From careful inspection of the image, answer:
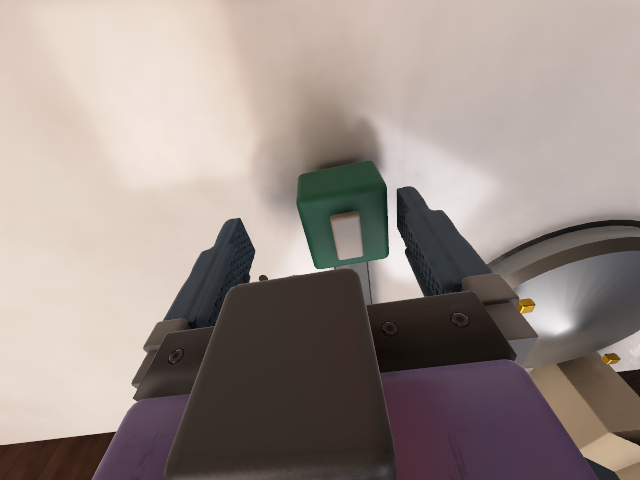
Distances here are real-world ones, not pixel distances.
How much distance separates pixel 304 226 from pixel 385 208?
0.047m

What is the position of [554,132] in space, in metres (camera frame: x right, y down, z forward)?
(0.158, -0.072, 0.169)

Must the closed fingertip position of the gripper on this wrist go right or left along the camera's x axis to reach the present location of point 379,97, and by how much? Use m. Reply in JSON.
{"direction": "right", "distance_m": 0.036}

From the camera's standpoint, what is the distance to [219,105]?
0.151m

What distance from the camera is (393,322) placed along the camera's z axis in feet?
0.220

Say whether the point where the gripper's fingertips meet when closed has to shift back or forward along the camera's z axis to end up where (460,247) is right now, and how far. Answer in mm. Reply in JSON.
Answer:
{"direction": "back", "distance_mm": 61}

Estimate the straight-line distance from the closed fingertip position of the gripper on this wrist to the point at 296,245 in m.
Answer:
0.067

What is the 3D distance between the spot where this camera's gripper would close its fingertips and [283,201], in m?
0.048

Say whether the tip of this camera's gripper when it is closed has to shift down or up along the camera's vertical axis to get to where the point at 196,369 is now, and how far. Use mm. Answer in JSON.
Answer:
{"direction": "down", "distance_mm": 46}

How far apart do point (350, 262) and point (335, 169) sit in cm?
5.9

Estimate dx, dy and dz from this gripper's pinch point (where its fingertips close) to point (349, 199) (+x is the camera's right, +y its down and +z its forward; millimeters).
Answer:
(16, -10, -24)

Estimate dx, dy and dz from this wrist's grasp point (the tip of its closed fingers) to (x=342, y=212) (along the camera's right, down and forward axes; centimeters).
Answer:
(1.2, -0.4, -1.9)

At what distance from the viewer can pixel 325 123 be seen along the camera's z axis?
0.159 m

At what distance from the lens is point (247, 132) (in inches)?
6.34

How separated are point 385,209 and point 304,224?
46 millimetres

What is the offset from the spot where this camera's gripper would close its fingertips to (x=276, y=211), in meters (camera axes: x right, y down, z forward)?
(-0.034, -0.011, 0.040)

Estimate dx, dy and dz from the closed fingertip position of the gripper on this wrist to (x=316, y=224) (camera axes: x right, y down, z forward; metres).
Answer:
(-0.002, 0.002, -0.015)

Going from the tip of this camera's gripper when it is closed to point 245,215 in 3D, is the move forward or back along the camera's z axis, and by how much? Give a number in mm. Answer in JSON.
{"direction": "forward", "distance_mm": 41}

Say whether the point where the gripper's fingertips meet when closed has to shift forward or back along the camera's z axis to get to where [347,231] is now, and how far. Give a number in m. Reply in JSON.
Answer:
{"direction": "back", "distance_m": 0.019}

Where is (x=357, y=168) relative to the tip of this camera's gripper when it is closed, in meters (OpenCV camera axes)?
(0.022, -0.032, -0.008)
